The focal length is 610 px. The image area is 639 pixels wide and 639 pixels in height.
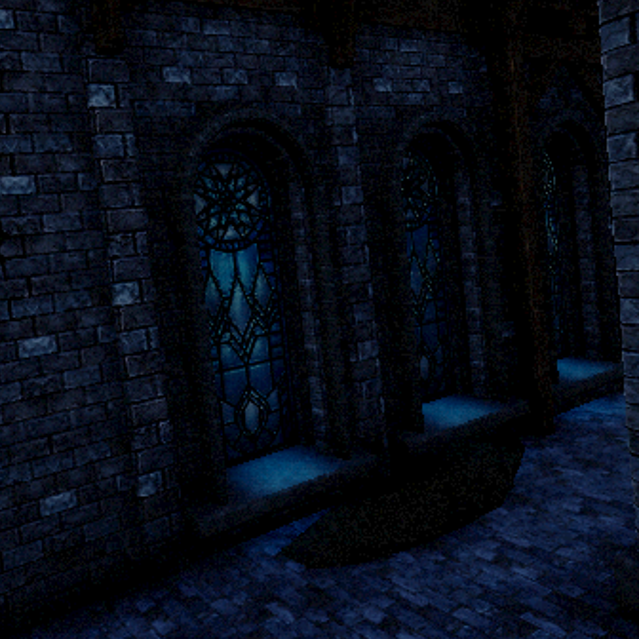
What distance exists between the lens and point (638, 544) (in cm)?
542

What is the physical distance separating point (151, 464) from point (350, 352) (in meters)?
2.90

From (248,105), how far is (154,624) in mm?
5338

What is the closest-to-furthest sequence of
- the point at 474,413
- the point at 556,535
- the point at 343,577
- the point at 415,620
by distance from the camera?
the point at 415,620 < the point at 343,577 < the point at 556,535 < the point at 474,413

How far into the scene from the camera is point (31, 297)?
5248mm

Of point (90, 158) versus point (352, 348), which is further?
point (352, 348)

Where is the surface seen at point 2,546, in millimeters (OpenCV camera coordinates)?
(-2868, 2055, 5201)

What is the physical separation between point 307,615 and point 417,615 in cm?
93

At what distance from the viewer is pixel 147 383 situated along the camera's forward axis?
5.98 meters

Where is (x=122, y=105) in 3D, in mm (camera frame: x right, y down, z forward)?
(-1954, -2121, 5665)

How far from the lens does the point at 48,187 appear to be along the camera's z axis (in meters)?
5.30

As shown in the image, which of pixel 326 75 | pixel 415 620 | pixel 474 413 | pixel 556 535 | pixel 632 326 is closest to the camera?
pixel 632 326

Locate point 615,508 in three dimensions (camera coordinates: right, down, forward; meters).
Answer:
(3.09, 2.01, 7.38)

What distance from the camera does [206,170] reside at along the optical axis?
6.82 meters

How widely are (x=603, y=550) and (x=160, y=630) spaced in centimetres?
425

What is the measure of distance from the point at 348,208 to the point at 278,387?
7.79ft

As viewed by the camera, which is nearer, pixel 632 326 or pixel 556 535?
pixel 632 326

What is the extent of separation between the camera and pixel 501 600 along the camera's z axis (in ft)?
18.9

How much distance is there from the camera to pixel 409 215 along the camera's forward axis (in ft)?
29.5

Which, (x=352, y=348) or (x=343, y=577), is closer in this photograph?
(x=343, y=577)

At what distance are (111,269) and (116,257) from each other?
13 centimetres

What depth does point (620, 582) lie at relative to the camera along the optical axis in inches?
214

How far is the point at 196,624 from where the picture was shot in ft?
17.9
